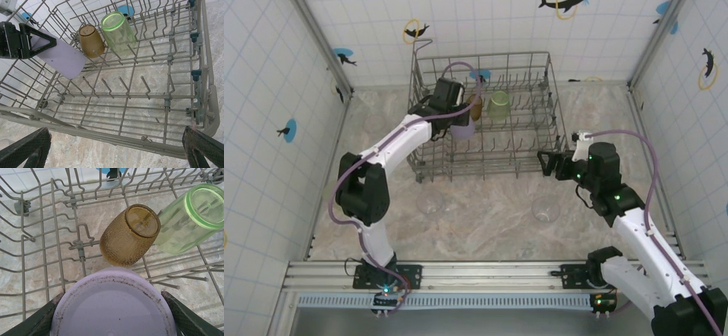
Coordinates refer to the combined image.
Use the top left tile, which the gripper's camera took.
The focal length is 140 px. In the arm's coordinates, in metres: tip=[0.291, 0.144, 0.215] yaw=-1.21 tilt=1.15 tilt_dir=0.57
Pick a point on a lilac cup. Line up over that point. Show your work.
Lilac cup: at (63, 57)
Going straight down, the gripper lands at: (165, 166)
Error right in the image: about -0.173 m
Error up in the image: about 0.228 m
Image right, in the arm's axes = (cos(yaw), sin(yaw)) = (cos(-1.21), sin(-1.21)) = (0.353, -0.936)
Image up, in the arm's axes = (-sin(yaw), cos(yaw)) = (0.936, 0.353)
Move = error right * image right + error up * image up = -0.173 * (0.353, -0.936) + 0.228 * (0.936, 0.353) = (0.152, 0.242) m
Goal = tip + move = (0.291, 0.144) + (0.152, 0.242) = (0.443, 0.386) m
Length of the move = sqrt(0.152^2 + 0.242^2) = 0.286 m
Lined up before moving (within 0.02 m)? 0.286 >= 0.02, so no
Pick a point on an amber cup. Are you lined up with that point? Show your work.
Amber cup: at (91, 40)
Going straight down, the gripper lands at: (165, 166)
Error right in the image: about -0.120 m
Error up in the image: about 0.305 m
Image right, in the arm's axes = (cos(yaw), sin(yaw)) = (cos(-1.21), sin(-1.21)) = (0.353, -0.936)
Image up, in the arm's axes = (-sin(yaw), cos(yaw)) = (0.936, 0.353)
Move = error right * image right + error up * image up = -0.120 * (0.353, -0.936) + 0.305 * (0.936, 0.353) = (0.243, 0.220) m
Goal = tip + move = (0.291, 0.144) + (0.243, 0.220) = (0.534, 0.364) m
Length of the move = sqrt(0.243^2 + 0.220^2) = 0.328 m
Lined up (within 0.02 m)? 0.328 >= 0.02, so no
